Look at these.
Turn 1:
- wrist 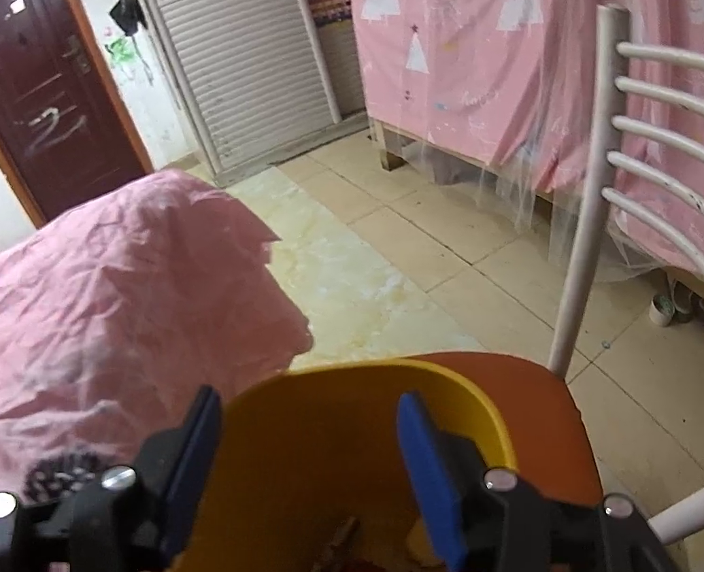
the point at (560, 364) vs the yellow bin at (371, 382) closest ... yellow bin at (371, 382)
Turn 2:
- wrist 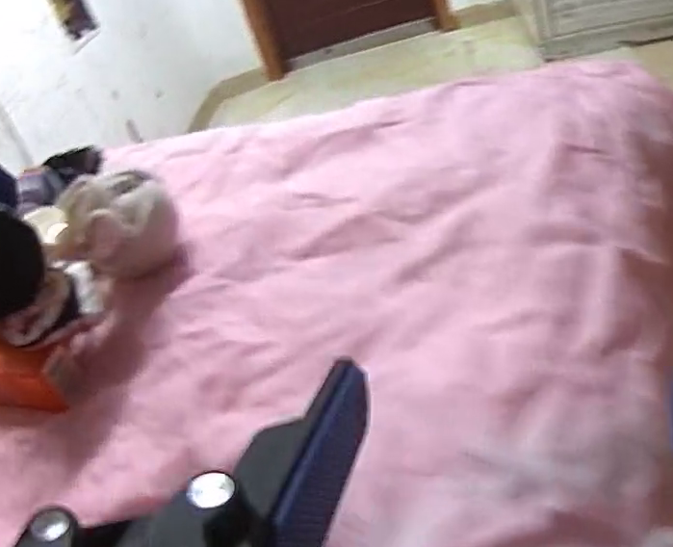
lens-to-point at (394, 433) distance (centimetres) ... 17
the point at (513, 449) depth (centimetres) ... 15
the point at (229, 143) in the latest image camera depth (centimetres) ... 39
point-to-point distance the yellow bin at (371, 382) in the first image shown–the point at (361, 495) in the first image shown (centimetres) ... 16
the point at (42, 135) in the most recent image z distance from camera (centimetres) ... 157
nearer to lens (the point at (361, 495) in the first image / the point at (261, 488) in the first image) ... point at (261, 488) in the first image
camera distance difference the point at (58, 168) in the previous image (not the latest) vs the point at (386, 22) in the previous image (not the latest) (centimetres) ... 76
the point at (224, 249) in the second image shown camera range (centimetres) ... 30
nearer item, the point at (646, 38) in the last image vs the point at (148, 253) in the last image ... point at (148, 253) in the last image
